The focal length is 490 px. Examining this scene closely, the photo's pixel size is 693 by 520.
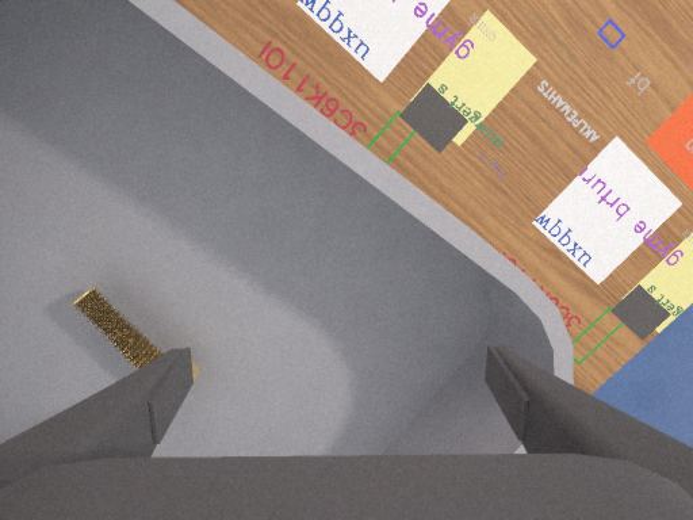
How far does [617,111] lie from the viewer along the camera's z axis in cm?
24.5

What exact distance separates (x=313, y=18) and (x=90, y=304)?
0.572 feet

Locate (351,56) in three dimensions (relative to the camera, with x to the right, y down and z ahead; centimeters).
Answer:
(0.2, -9.7, 23.5)

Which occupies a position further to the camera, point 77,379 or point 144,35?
point 77,379

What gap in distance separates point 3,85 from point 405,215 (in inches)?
7.96

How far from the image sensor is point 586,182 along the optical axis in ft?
0.833

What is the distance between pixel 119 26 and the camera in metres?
0.227

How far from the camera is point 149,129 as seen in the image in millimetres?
240

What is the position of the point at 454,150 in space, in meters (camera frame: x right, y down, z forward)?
(0.054, -0.055, 0.248)

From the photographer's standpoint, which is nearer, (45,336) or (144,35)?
(144,35)

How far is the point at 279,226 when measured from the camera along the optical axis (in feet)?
0.835

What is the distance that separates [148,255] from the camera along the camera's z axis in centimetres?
25.7

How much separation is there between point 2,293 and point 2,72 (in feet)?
0.366

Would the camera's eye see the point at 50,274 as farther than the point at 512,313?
Yes

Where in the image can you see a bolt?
(119, 331)

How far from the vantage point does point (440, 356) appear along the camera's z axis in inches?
10.89

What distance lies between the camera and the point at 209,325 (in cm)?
26.9

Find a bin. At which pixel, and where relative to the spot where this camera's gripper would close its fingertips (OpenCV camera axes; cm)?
[236,251], offset (-5.6, -3.4, 11.7)

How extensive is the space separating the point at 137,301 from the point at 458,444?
180 millimetres
